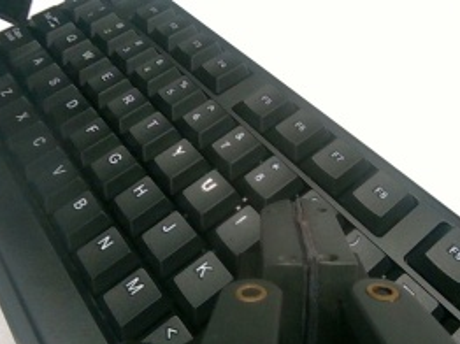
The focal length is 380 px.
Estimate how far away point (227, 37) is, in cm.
20.1
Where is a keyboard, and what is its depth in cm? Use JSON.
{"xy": [129, 137], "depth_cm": 14.5}
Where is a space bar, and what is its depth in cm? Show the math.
Position in the image: (69, 336)
Opposite edges: (11, 278), (57, 256)
Apparent size = √((57 − 11)² + (278 − 256)²) = 51 px
True size ≈ 1.6 cm
Distance = focal length × true size / apparent size = 380 × 1.6 / 51 = 11.9 cm
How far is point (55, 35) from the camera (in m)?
0.18
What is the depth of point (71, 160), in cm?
14.6
